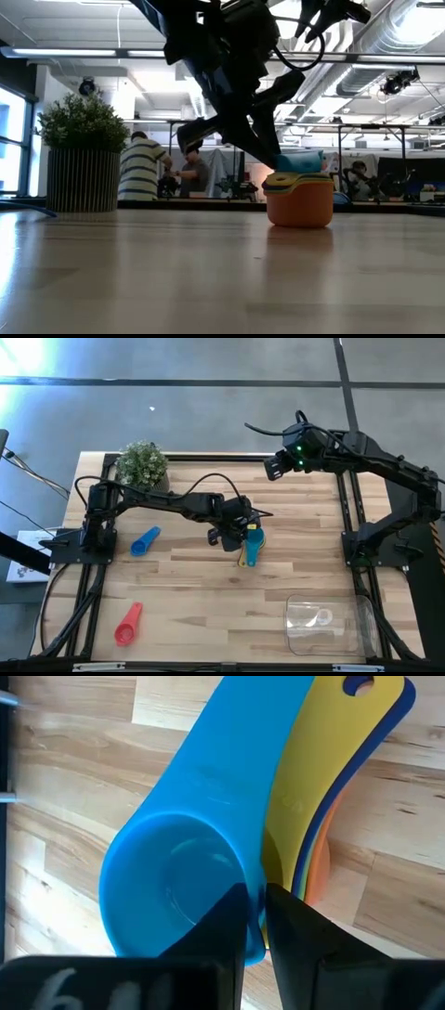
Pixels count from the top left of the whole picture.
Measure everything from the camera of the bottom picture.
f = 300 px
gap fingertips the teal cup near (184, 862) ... 35mm
